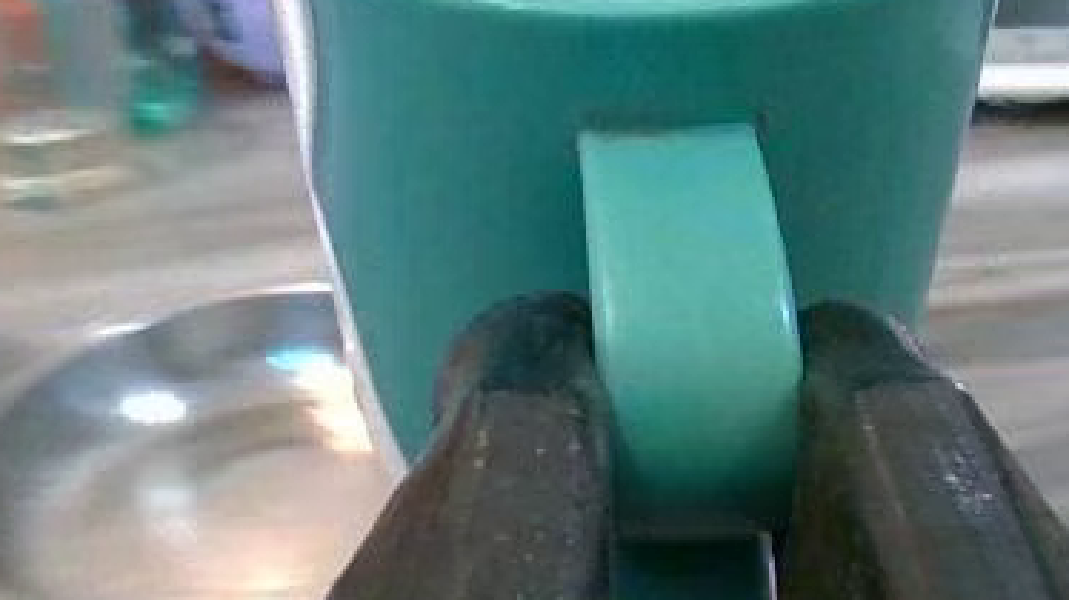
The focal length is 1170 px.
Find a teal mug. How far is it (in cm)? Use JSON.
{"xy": [635, 15], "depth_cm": 9.0}
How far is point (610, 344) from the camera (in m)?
0.08
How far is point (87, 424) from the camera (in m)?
0.32
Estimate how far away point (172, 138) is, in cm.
60.8
